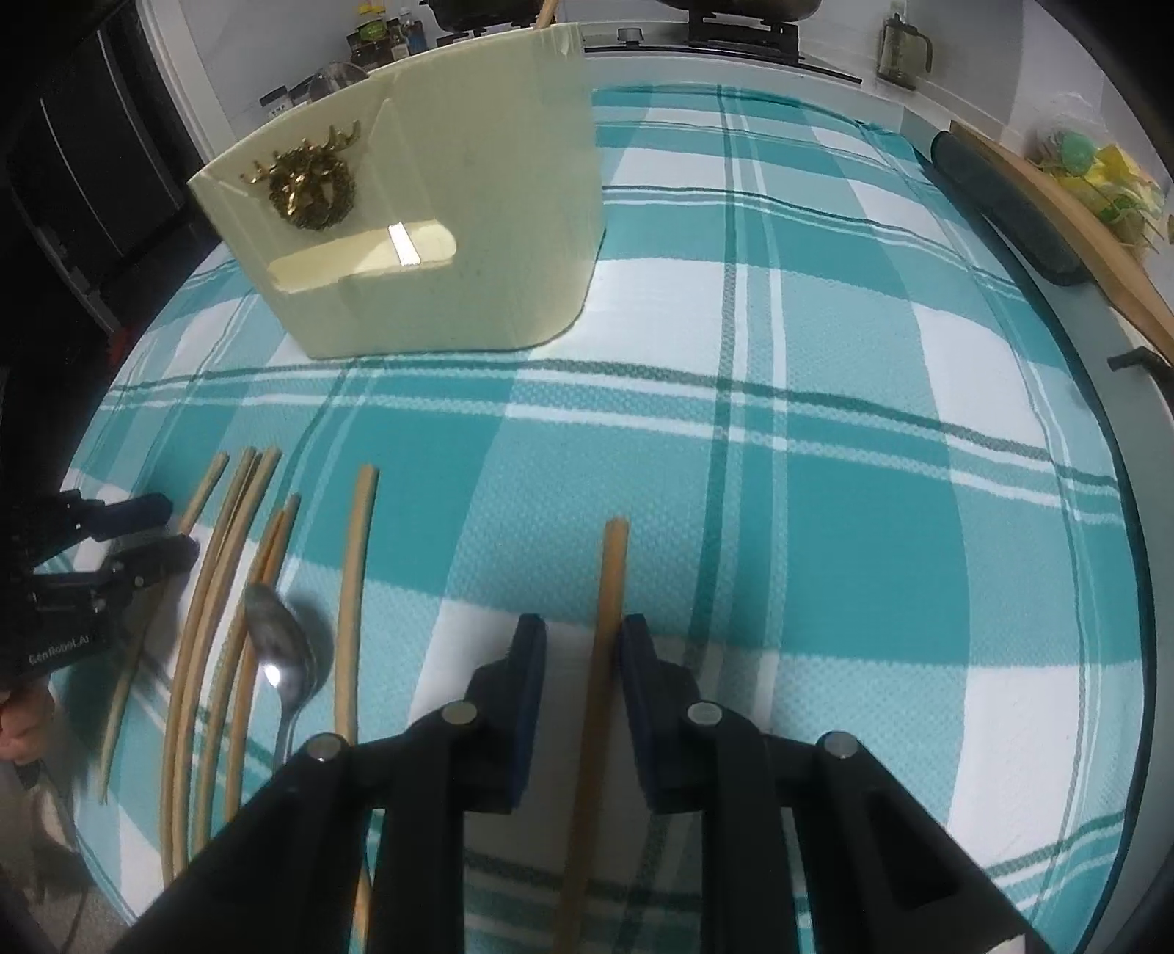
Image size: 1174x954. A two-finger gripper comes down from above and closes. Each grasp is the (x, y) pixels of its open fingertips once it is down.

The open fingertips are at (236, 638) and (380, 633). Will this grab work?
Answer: Yes

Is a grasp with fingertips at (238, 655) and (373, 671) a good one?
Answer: Yes

